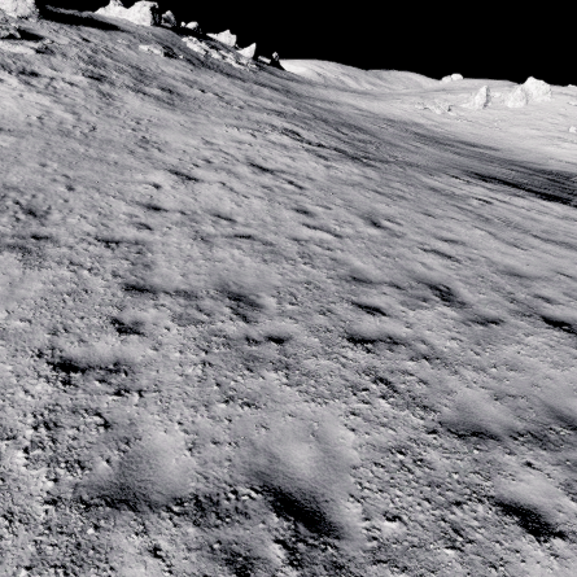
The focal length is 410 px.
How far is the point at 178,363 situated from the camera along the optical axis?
588 centimetres

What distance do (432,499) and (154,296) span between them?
5383 millimetres

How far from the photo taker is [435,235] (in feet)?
37.3

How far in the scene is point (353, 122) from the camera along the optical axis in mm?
31704

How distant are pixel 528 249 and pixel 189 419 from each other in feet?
34.1

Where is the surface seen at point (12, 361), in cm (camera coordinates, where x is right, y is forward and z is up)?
(-357, 575, -96)

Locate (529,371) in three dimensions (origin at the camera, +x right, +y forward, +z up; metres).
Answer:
(3.82, 6.19, -1.31)

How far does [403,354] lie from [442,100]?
5113cm

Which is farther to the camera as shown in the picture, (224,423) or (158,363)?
(158,363)

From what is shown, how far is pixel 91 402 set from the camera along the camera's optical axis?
517cm

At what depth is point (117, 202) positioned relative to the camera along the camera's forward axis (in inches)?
438

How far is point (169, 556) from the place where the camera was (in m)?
3.63

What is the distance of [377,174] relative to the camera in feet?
55.9

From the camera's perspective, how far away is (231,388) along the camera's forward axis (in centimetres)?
550

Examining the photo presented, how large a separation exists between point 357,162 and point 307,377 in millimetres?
14730

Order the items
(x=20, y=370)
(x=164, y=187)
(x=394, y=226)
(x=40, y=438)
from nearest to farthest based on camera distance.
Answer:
1. (x=40, y=438)
2. (x=20, y=370)
3. (x=394, y=226)
4. (x=164, y=187)

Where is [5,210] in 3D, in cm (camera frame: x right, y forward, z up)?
(-631, 1002, 173)

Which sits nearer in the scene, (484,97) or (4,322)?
(4,322)

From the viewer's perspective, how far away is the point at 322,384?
18.6ft

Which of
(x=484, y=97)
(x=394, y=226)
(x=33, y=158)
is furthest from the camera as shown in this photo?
(x=484, y=97)

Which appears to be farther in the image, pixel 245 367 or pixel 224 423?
pixel 245 367

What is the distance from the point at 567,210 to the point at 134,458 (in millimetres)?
17792

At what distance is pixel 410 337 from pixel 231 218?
237 inches
